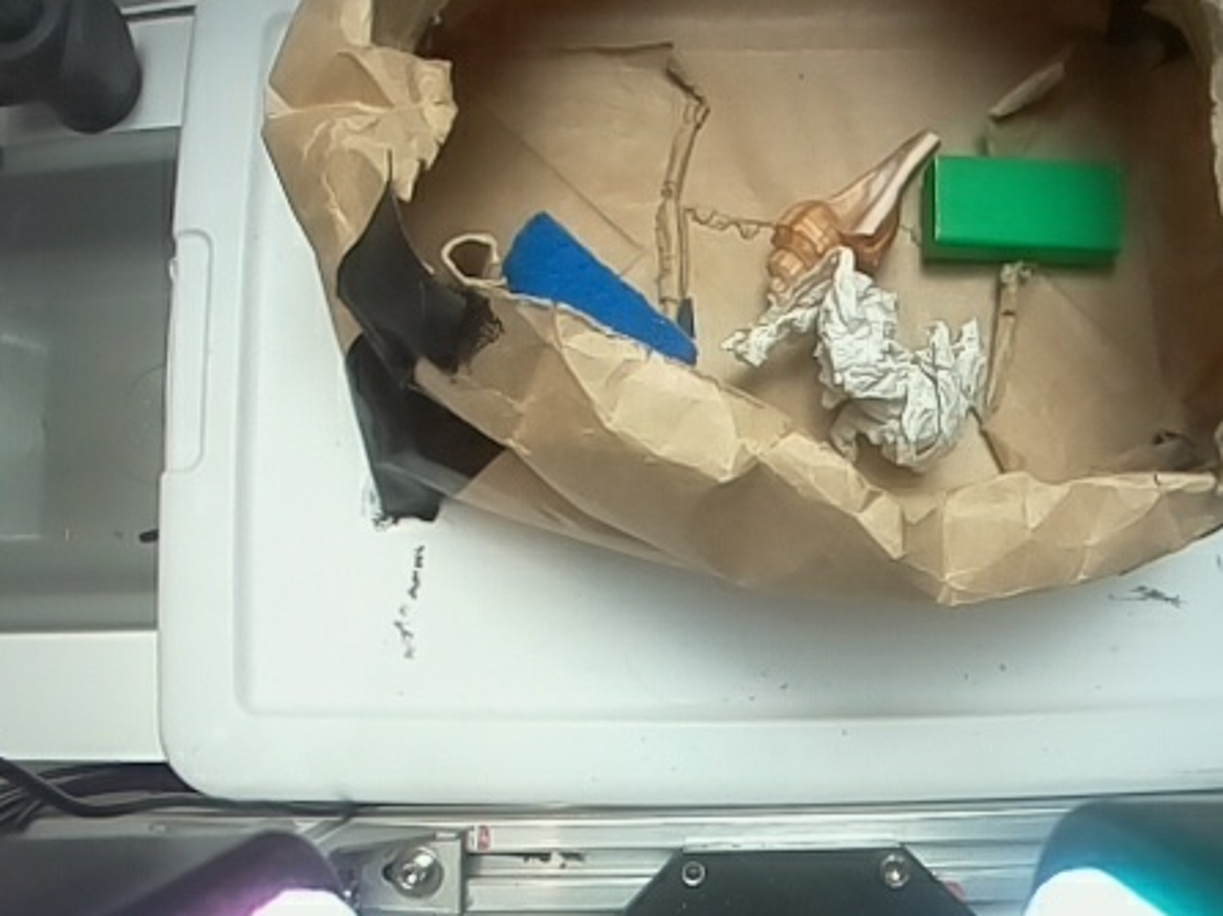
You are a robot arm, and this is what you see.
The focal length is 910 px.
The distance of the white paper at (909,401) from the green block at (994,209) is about 7.8 cm.
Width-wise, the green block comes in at 3.3 cm.
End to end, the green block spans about 6.5 cm.
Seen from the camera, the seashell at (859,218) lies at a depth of 28.4 cm.
